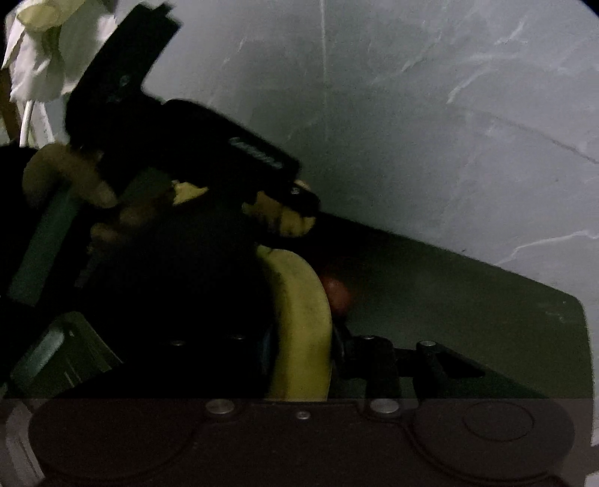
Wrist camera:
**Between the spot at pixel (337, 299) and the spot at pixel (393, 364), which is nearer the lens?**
The spot at pixel (393, 364).

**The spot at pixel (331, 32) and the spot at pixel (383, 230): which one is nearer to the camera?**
The spot at pixel (331, 32).

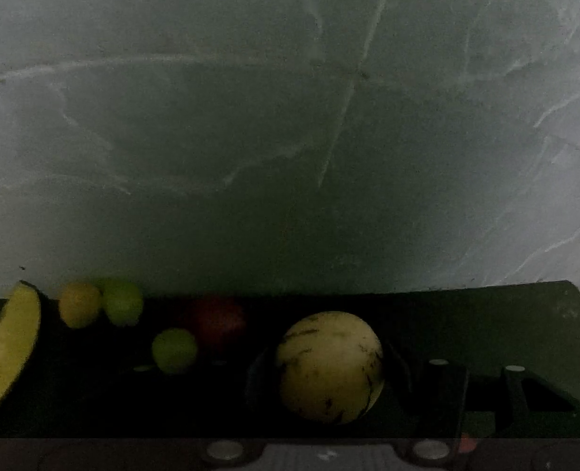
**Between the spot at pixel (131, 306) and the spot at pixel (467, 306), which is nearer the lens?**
The spot at pixel (131, 306).

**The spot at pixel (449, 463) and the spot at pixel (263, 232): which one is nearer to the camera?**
The spot at pixel (449, 463).

